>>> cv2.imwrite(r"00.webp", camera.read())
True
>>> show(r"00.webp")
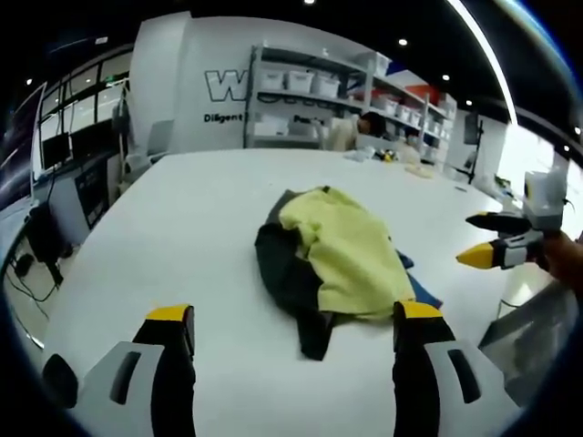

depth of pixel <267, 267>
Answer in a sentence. I'd say 23.6 centimeters.
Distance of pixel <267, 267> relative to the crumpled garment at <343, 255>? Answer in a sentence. They're about 9.5 centimeters apart.
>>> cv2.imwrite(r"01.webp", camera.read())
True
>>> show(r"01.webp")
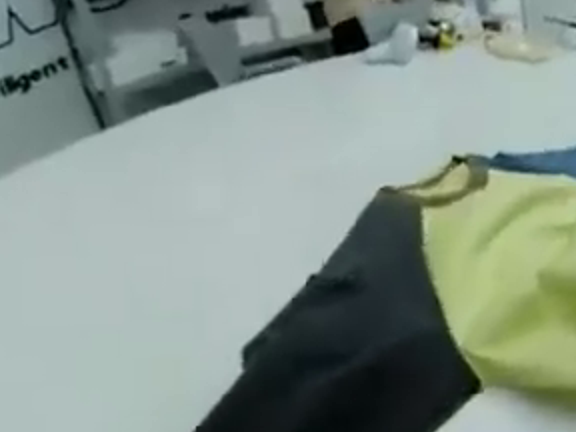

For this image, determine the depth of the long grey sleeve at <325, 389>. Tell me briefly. About 21.0 centimeters from the camera.
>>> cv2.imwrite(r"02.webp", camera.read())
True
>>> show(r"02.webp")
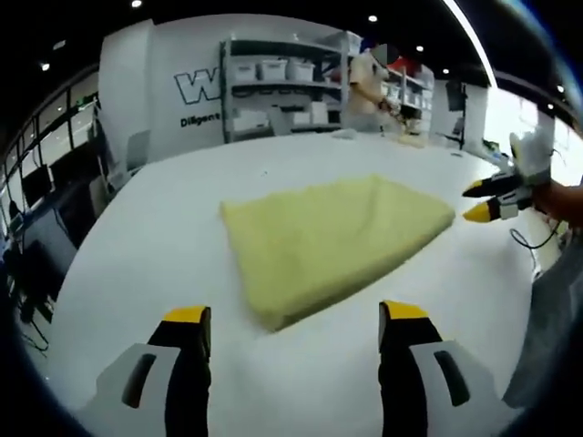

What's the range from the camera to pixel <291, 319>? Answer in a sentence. The camera is 14.8 centimeters from pixel <291, 319>.
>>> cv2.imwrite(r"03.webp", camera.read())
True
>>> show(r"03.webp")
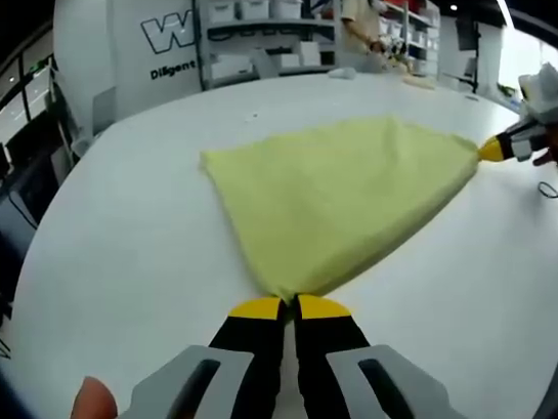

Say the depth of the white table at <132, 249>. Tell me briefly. 16.8 centimeters.
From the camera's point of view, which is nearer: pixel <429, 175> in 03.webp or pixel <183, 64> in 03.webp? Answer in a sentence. Pixel <429, 175> in 03.webp is the nearer one.
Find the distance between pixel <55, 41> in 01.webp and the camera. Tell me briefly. Depth: 204.4 centimeters.
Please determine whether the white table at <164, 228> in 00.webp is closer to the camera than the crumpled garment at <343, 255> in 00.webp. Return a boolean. False
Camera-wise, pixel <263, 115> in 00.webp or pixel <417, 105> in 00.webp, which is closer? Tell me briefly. Should be pixel <263, 115> in 00.webp.
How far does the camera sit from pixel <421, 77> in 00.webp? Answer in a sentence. Its depth is about 286.1 centimeters.
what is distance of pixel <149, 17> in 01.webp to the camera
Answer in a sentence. That's 234.4 centimeters.
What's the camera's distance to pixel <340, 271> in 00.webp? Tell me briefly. Maybe 22.3 centimeters.
